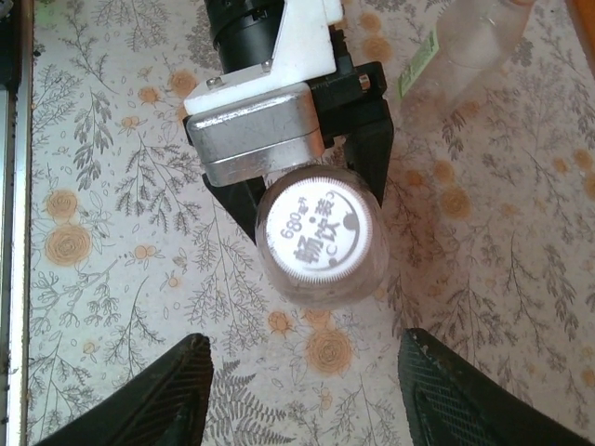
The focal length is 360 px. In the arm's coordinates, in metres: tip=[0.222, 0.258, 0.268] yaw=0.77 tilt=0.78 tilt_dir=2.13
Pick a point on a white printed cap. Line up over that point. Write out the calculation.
White printed cap: pixel (319, 232)
Spot straight below the gripper: (250, 337)
Gap right in the picture ≈ 0.002 m
Gap up in the picture ≈ 0.029 m
Picture right, in the arm's axes = (cos(yaw), sin(yaw)) = (cos(0.77), sin(0.77)) = (0.718, 0.696)
Picture up, in the arm's axes = (-sin(yaw), cos(yaw)) = (-0.696, 0.718)
Move = gap right * picture right + gap up * picture up = 0.002 * (0.718, 0.696) + 0.029 * (-0.696, 0.718) = (-0.019, 0.022) m
New position = tip + move = (0.222, 0.258) + (-0.019, 0.022) = (0.203, 0.280) m
Distance to move = sqrt((-0.019)^2 + 0.022^2) = 0.029 m
Lined up before the move (within 0.02 m)? 0.029 >= 0.02, so no
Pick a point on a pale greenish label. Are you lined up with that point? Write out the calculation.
Pale greenish label: pixel (418, 67)
Spot straight below the gripper: (250, 337)
Gap right in the picture ≈ 0.152 m
Gap up in the picture ≈ 0.250 m
Picture right, in the arm's axes = (cos(yaw), sin(yaw)) = (cos(0.77), sin(0.77)) = (0.718, 0.696)
Picture up, in the arm's axes = (-sin(yaw), cos(yaw)) = (-0.696, 0.718)
Move = gap right * picture right + gap up * picture up = 0.152 * (0.718, 0.696) + 0.250 * (-0.696, 0.718) = (-0.065, 0.285) m
New position = tip + move = (0.222, 0.258) + (-0.065, 0.285) = (0.157, 0.543) m
Distance to move = sqrt((-0.065)^2 + 0.285^2) = 0.292 m
Lined up (within 0.02 m)? 0.292 >= 0.02, so no
